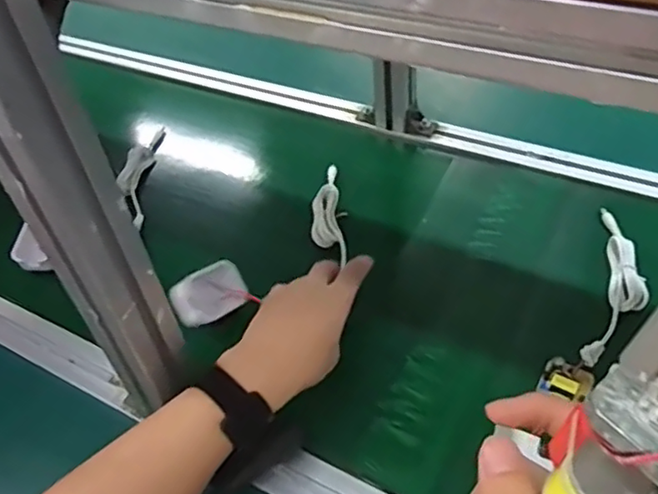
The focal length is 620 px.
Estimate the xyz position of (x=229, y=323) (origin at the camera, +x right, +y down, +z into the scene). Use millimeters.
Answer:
(-91, 69, 575)

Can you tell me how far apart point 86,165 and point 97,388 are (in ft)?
1.02

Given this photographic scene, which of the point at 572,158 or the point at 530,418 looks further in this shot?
the point at 572,158

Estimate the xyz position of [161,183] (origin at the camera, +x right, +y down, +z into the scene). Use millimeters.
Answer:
(-201, -77, 746)

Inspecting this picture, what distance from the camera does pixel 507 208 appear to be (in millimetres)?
688

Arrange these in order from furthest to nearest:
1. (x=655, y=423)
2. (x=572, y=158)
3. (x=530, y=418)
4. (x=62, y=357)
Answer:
(x=572, y=158)
(x=62, y=357)
(x=530, y=418)
(x=655, y=423)

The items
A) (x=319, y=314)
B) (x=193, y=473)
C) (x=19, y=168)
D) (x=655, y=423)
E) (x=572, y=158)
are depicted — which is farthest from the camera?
(x=572, y=158)

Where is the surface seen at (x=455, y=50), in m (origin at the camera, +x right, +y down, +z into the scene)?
(0.039, -0.061, 0.190)

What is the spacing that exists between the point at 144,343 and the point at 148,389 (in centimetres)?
4.2

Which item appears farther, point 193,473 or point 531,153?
point 531,153

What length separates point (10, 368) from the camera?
0.59 m

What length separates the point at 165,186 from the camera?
74.2cm

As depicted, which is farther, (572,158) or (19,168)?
(572,158)

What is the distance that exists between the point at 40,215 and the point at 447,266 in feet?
1.23

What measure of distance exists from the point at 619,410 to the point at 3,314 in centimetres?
62.5

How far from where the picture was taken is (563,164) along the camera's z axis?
70.4 centimetres

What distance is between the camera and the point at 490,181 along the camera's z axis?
0.71m

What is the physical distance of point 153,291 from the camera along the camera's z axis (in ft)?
1.37

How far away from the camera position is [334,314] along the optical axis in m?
0.51

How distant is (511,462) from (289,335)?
25.6cm

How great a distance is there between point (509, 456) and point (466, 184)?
49.9cm

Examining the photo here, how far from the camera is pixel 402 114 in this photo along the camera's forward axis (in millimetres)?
750

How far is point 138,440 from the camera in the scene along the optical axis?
41.3cm
